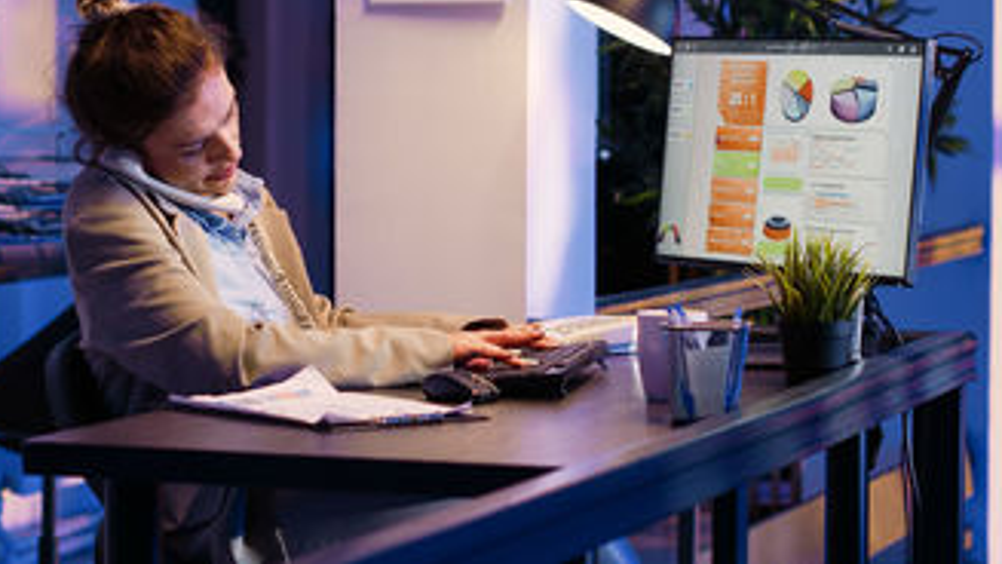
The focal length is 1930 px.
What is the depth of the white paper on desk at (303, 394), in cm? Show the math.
Opposite edges: (173, 403), (466, 405)
True size ≈ 33.2 cm
Size in pixels = √((466 − 173)² + (405 − 403)²) = 293 px
Distance from the camera = focal length × true size / size in pixels = 1930 × 33.2 / 293 = 218.7 cm
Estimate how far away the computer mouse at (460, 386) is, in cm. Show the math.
Opposite edges: (421, 387), (497, 387)
True size ≈ 9.0 cm
Size in pixels = 497 − 421 = 76 px
Distance from the camera = focal length × true size / size in pixels = 1930 × 9.0 / 76 = 228.6 cm
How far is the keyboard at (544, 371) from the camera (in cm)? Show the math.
Opposite edges: (486, 377), (608, 349)
True size ≈ 15.3 cm
Size in pixels = √((608 − 486)² + (377 − 349)²) = 125 px
Distance from the camera = focal length × true size / size in pixels = 1930 × 15.3 / 125 = 236.2 cm
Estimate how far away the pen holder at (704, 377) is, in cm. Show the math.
Opposite edges: (709, 320), (709, 417)
True size ≈ 10.8 cm
Size in pixels = 417 − 320 = 97 px
Distance from the camera = focal length × true size / size in pixels = 1930 × 10.8 / 97 = 214.9 cm
